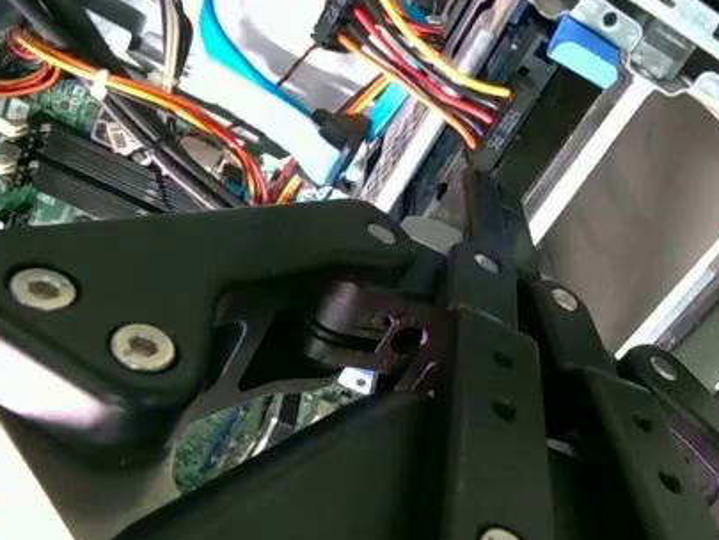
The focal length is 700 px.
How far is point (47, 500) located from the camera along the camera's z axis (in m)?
0.068

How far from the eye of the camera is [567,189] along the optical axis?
182mm

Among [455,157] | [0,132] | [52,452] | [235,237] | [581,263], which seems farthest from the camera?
[0,132]

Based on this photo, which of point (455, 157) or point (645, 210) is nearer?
point (455, 157)

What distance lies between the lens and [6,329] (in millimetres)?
70

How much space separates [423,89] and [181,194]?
19.7 centimetres

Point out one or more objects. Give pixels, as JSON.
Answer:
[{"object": "light blue ribbon cable", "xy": [221, 31]}]

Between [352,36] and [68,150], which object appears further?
[68,150]

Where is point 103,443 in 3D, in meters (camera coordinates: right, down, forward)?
(-0.025, 0.017, 0.072)

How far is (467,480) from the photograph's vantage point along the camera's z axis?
0.229ft

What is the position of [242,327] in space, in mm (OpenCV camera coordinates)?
(-16, 8, 99)

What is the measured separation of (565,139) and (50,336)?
13.9 cm

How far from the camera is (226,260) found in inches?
3.65

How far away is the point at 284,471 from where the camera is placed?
0.239 ft

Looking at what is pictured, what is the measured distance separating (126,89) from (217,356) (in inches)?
6.29

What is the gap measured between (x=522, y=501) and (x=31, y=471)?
48 millimetres

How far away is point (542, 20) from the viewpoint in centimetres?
16.5

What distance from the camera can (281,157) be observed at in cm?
34.3
